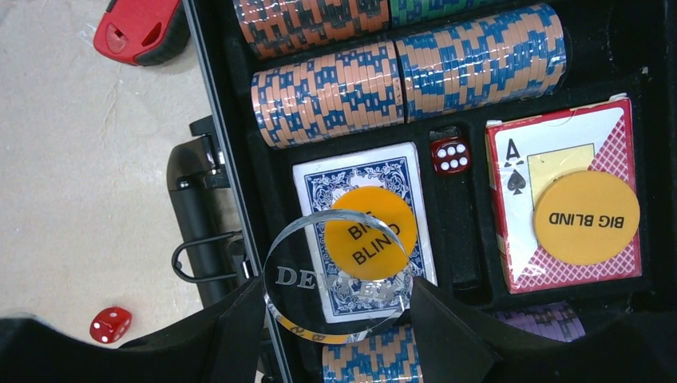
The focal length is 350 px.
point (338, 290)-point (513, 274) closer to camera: point (338, 290)
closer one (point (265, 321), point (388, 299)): point (388, 299)
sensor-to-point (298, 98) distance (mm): 157
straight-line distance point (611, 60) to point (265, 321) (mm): 218
